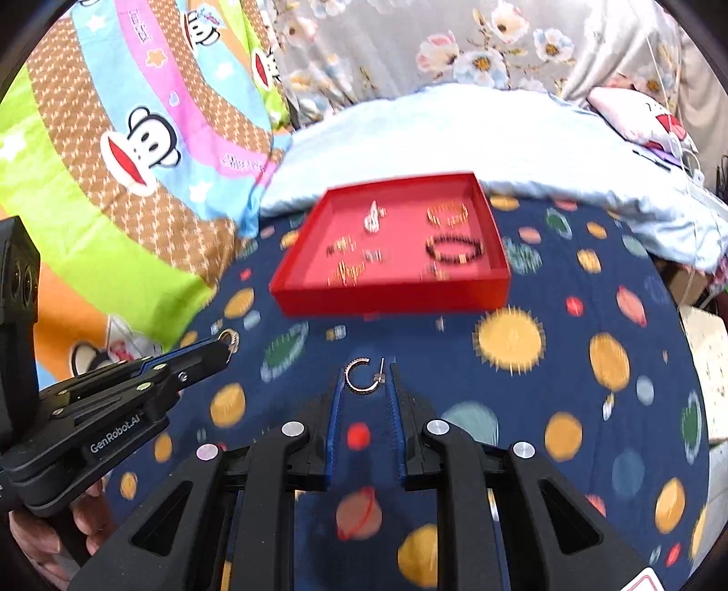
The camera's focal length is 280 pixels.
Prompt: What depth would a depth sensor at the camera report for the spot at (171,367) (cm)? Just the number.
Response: 11.6

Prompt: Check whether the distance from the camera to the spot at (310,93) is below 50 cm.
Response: nope

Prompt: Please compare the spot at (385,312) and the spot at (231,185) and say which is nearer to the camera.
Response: spot at (385,312)

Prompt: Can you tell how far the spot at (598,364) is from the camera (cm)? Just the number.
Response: 18.7

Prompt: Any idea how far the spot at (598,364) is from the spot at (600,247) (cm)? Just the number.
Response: 19.0

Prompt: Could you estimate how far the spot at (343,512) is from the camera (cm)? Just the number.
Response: 17.0

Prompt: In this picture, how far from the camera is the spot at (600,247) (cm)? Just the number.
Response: 27.6

